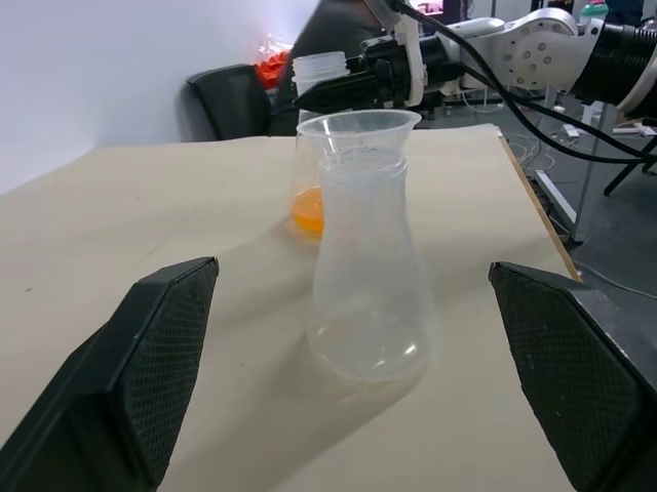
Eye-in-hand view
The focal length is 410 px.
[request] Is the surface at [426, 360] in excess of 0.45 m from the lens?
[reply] no
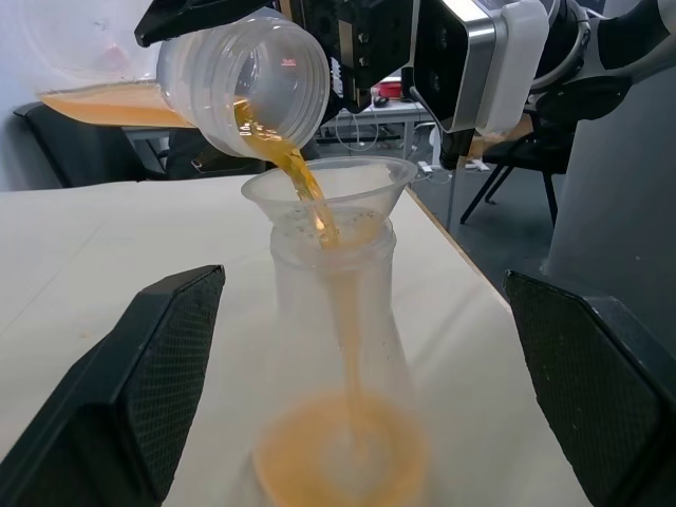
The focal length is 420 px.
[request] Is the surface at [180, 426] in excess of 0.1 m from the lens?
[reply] no
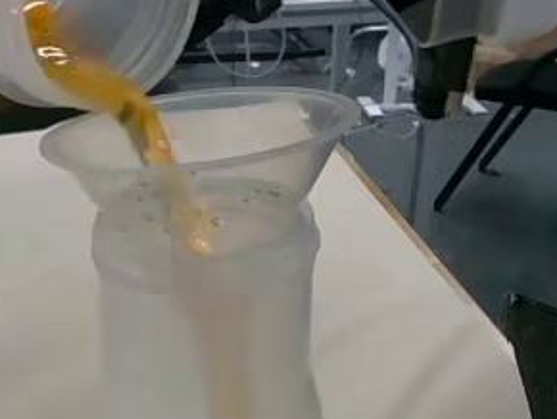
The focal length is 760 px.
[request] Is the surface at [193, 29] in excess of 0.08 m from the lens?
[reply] yes
